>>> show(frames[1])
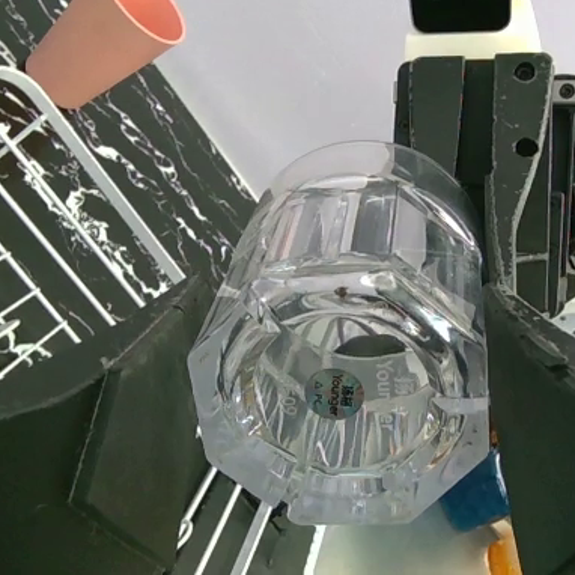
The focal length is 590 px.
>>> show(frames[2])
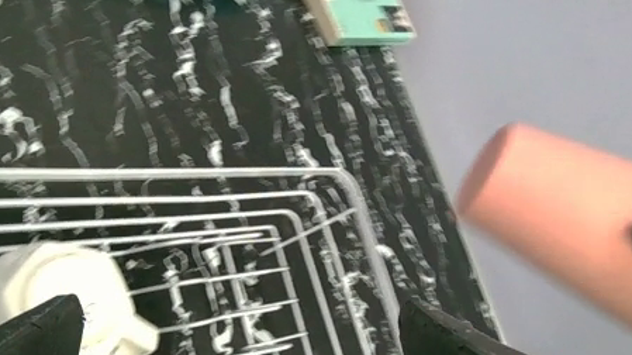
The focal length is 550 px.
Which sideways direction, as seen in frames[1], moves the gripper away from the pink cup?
Right

